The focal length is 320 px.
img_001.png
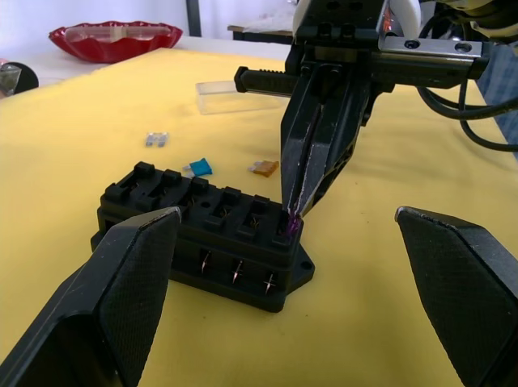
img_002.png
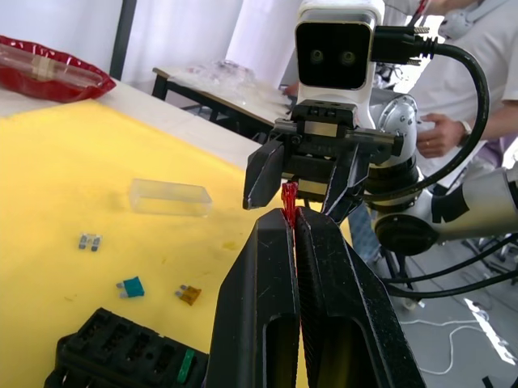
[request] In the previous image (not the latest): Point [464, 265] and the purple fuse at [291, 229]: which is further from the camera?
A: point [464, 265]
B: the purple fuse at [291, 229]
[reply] B
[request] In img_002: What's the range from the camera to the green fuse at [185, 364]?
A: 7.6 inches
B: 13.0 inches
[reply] A
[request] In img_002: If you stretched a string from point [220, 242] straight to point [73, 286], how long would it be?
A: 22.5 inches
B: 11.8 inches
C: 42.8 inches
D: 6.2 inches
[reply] D
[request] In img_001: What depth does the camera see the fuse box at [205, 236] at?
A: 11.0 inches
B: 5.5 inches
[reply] B
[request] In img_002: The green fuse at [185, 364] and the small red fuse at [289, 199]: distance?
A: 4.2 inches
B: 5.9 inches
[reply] B
